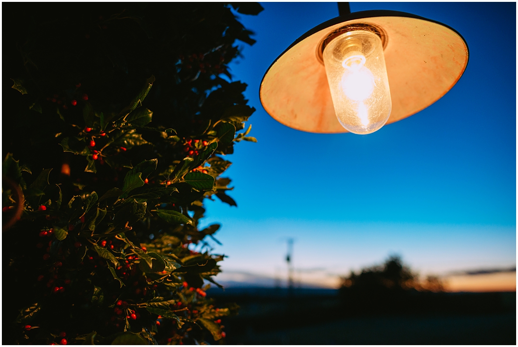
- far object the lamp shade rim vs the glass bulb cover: the glass bulb cover
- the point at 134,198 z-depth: 454 millimeters
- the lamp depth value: 564 millimeters
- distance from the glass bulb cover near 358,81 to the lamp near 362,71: 17 millimeters
